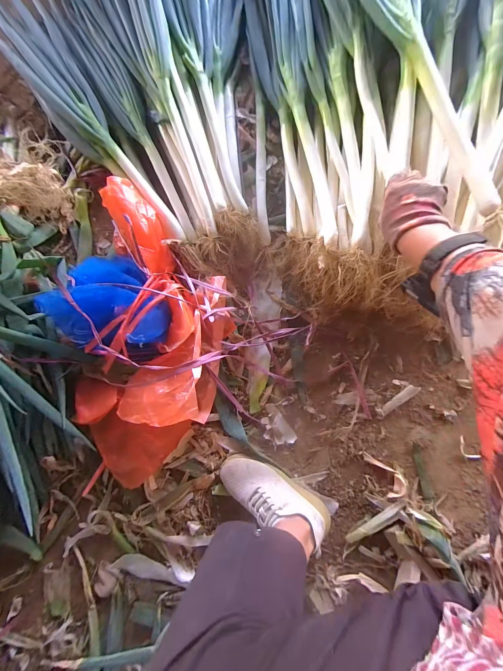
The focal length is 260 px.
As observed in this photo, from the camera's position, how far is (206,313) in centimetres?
56.0

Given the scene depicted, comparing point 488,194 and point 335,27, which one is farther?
point 335,27

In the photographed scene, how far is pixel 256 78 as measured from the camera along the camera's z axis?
63.9cm

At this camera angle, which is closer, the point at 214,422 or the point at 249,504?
the point at 249,504

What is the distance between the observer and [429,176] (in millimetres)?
468

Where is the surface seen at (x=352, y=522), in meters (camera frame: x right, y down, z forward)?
(0.218, 0.404, 0.568)

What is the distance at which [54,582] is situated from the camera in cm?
59.9

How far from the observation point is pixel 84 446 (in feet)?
2.031

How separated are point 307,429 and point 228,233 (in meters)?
0.482

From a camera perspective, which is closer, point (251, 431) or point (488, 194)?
point (488, 194)

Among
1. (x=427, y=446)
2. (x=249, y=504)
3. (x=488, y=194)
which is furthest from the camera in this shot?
(x=427, y=446)

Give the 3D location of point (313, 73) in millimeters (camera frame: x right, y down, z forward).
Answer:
(132, -555, 558)

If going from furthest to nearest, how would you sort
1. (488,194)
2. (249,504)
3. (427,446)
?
(427,446) → (249,504) → (488,194)

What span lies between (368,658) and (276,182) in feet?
2.584

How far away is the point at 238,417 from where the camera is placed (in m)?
0.606

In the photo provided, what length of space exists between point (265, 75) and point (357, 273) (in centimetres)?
53.6

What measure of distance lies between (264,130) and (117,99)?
1.248ft

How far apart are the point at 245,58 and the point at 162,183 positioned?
38.2 cm

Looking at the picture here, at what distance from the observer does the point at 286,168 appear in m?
0.624

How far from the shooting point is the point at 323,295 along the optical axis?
57.9 centimetres

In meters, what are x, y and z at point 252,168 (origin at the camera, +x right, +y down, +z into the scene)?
(0.003, -0.429, 0.676)

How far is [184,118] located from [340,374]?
0.696 meters

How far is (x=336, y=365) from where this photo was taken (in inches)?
23.96
